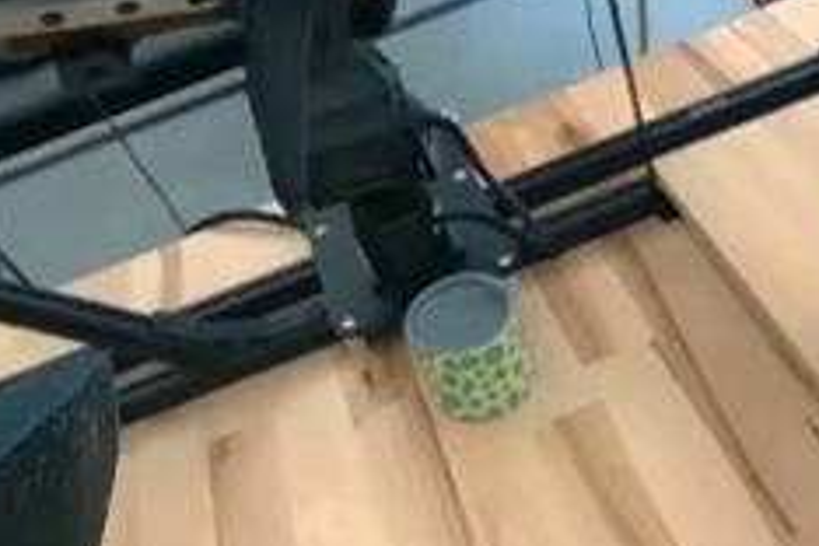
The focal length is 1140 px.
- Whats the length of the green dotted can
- It comes to about 3.4 in.
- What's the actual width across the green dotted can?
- Looks like 2.3 in.
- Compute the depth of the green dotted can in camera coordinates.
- The camera is 24.8 in from the green dotted can.
